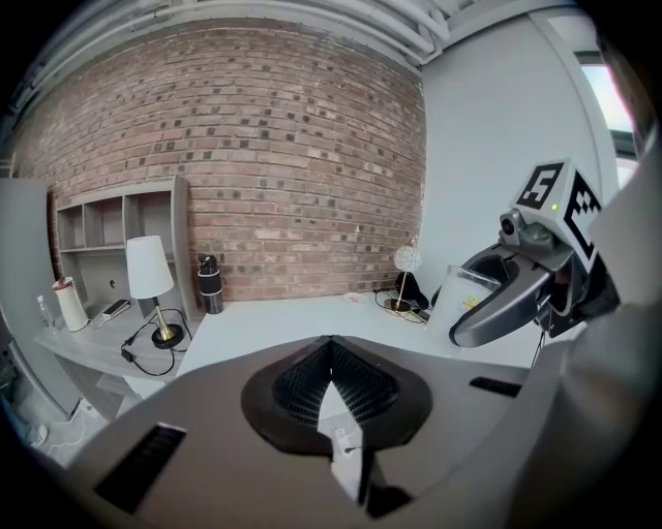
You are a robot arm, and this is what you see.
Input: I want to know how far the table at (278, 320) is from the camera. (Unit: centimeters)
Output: ~61.7 cm
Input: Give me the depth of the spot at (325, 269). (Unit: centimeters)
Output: ~83.8 cm
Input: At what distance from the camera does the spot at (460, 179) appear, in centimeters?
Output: ~70.2 cm
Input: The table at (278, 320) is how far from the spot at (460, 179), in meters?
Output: ~1.252 m
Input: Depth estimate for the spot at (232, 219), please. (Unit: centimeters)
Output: ~61.0 cm
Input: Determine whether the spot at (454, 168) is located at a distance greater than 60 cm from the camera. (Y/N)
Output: Y
